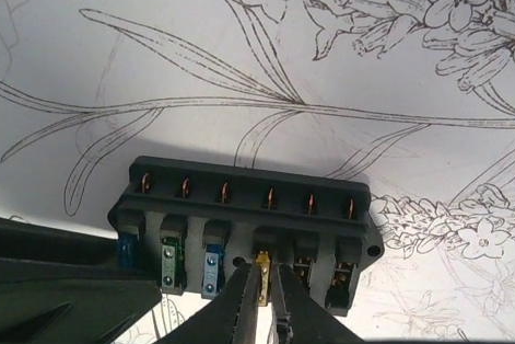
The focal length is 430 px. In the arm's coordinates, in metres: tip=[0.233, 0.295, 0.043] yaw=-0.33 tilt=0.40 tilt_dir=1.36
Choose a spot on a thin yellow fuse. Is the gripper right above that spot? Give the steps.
Thin yellow fuse: pixel (264, 258)
Spot straight below the gripper: (255, 268)
Error right in the image ≈ 0.003 m
Error up in the image ≈ 0.003 m
Image right, in the arm's axes = (cos(yaw), sin(yaw)) = (cos(-0.33), sin(-0.33)) = (0.946, -0.324)
Image up, in the arm's axes = (-sin(yaw), cos(yaw)) = (0.324, 0.946)
Move = error right · image right + error up · image up = 0.003 · (0.946, -0.324) + 0.003 · (0.324, 0.946) = (0.004, 0.002) m
Goal = tip + move = (0.233, 0.295) + (0.004, 0.002) = (0.237, 0.297) m
Distance to move = √(0.004² + 0.002²) = 0.004 m
Lined up (within 0.02 m)? 0.004 < 0.02, so yes
